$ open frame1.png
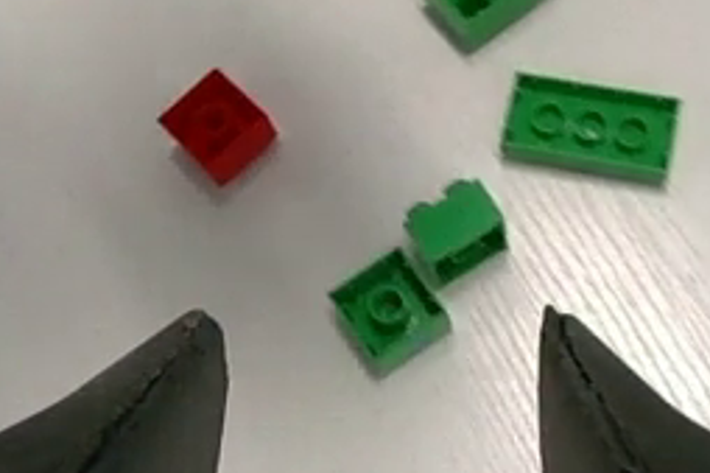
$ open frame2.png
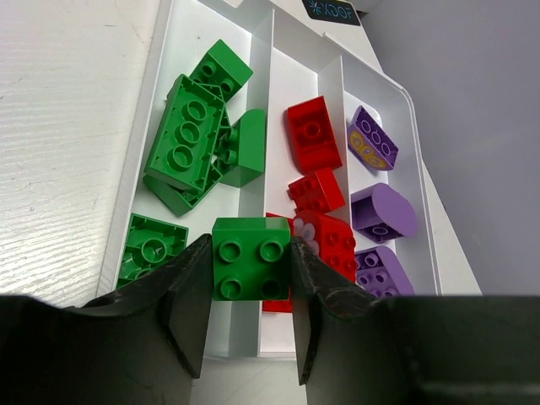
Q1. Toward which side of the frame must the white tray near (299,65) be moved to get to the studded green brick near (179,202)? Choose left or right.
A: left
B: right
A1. A

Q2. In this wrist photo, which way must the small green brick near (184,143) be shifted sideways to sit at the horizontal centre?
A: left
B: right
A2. B

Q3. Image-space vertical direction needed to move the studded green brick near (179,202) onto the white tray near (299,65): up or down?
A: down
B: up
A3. B

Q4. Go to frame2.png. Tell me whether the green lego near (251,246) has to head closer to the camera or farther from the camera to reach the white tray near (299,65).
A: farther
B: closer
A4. A

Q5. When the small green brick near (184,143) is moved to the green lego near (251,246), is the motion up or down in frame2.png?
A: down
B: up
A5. A

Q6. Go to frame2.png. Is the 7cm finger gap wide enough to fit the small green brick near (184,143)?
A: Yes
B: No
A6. A

